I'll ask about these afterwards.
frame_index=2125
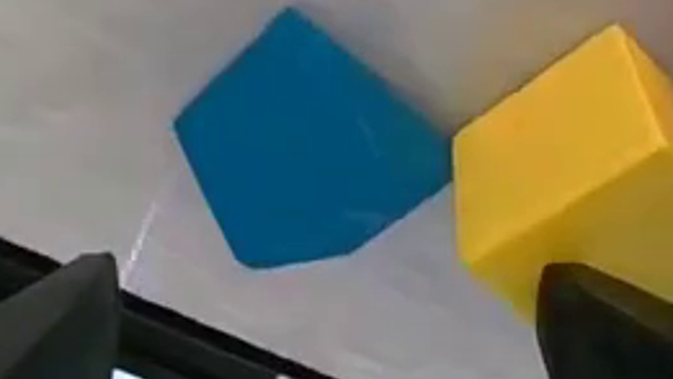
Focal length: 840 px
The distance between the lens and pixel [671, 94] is 4.5 in.
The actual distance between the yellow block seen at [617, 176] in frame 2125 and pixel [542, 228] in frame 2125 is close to 0.4 in.
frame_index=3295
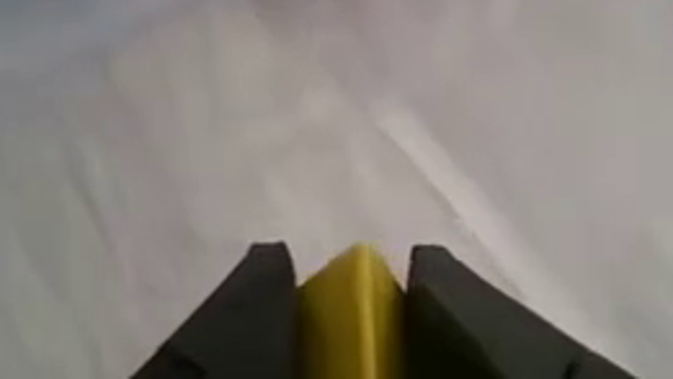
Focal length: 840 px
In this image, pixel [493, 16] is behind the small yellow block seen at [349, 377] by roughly 2.1 in.
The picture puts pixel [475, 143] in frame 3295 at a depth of 5.3 in.
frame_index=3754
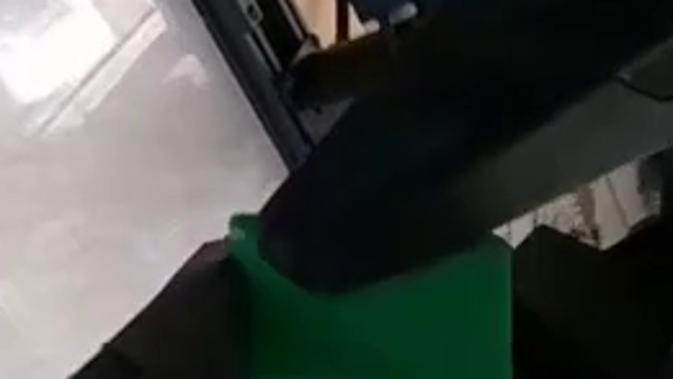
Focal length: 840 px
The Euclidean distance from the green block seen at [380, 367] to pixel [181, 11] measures 14.3 in.
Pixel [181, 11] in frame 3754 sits 16.6 in from the camera.
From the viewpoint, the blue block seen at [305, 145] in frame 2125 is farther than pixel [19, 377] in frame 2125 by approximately 1.8 in.
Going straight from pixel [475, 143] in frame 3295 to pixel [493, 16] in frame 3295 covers 0.9 in.
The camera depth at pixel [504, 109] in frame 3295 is 5.4 in.
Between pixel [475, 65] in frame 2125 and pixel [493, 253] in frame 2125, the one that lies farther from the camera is pixel [475, 65] in frame 2125.
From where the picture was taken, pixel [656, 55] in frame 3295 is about 5.5 in away.
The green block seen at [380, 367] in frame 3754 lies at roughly 3.3 in from the camera.
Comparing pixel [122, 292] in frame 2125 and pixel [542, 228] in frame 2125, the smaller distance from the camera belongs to pixel [542, 228] in frame 2125.
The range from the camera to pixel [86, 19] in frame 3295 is 5.7 in.
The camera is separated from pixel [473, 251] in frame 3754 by 3.4 in.
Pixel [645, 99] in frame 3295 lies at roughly 5.4 in from the camera.
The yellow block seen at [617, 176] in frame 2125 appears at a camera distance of 3.7 in.
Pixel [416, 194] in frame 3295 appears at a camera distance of 5.3 in.
